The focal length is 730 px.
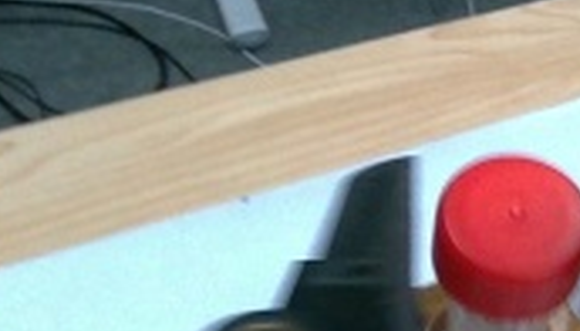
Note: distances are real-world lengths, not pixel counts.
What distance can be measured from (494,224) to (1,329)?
0.210 metres

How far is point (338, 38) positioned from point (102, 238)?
111.0 cm

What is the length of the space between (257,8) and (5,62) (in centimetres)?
44.6

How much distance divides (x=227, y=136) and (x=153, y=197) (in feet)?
0.140

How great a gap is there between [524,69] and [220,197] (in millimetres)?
158

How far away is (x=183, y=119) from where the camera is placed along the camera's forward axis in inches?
13.51

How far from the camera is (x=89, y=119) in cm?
34.9

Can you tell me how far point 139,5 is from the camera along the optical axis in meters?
1.513

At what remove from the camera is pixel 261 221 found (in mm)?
272

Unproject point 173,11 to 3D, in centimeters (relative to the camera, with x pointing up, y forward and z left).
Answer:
(29.2, 148.5, 21.1)

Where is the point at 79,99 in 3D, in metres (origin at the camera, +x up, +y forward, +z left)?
(0.108, 1.325, 0.339)

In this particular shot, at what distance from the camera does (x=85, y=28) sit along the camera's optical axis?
4.834ft

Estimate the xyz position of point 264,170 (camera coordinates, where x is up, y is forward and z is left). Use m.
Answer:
(-0.002, 0.315, 0.009)

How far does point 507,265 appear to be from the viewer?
0.260 ft

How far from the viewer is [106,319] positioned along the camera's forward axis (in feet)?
0.822

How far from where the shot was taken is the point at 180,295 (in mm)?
253

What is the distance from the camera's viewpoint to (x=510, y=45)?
0.361 meters

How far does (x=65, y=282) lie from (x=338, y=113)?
0.135m
